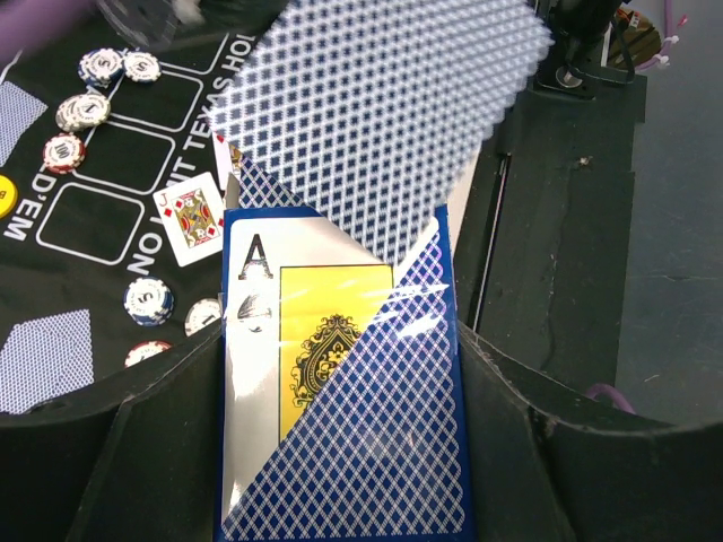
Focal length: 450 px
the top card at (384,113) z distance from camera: 0.119 m
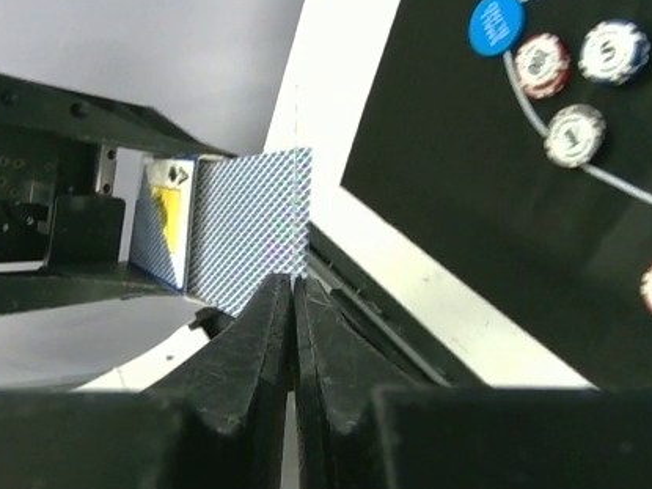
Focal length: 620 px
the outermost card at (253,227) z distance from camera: 0.236 m
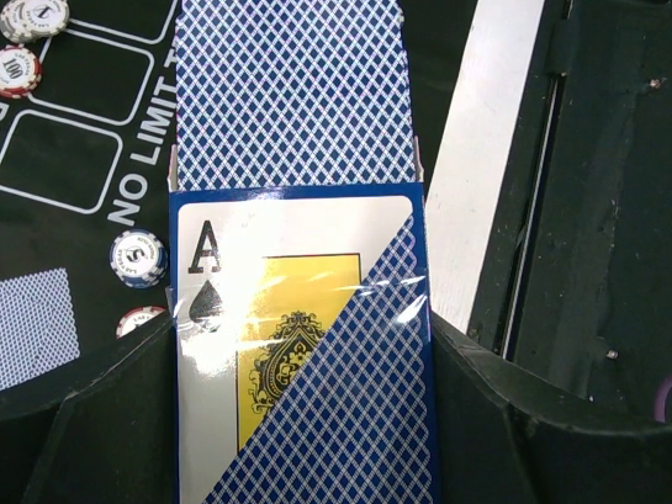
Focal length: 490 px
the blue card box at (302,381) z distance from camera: 0.115 m
